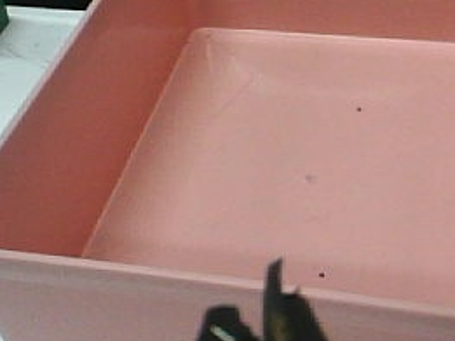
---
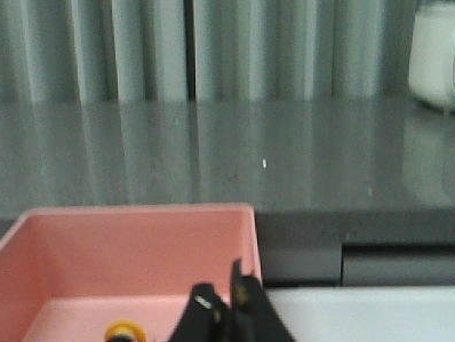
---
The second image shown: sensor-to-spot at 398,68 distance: 121.6 centimeters.
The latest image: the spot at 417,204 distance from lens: 61.4 centimeters.
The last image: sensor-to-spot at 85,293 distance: 61.5 centimeters.
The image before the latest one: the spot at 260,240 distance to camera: 45.6 centimeters.
